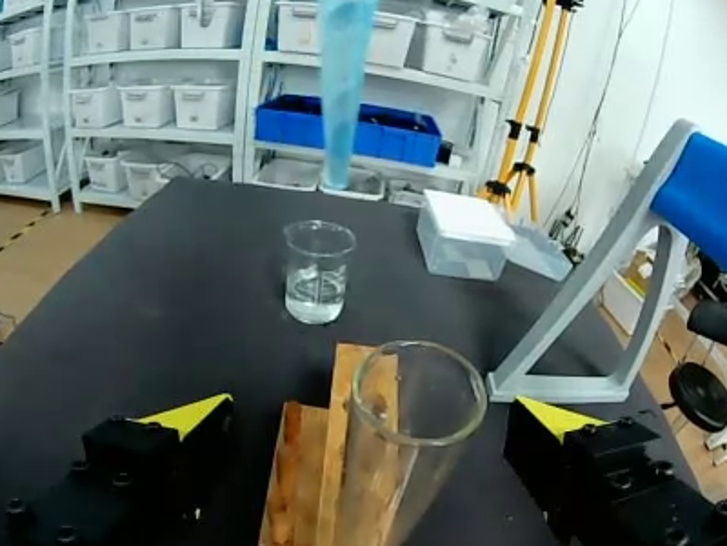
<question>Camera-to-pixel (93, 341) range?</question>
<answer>Maybe 0.29 m.</answer>
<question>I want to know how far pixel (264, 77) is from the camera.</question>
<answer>Approximately 1.70 m.</answer>
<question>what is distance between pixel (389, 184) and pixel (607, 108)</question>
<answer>Looks like 1.57 m.</answer>
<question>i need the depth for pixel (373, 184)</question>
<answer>It's about 2.07 m away.</answer>
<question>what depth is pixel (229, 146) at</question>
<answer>I'd say 1.99 m.</answer>
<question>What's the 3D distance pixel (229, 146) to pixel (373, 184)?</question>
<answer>roughly 0.84 m</answer>
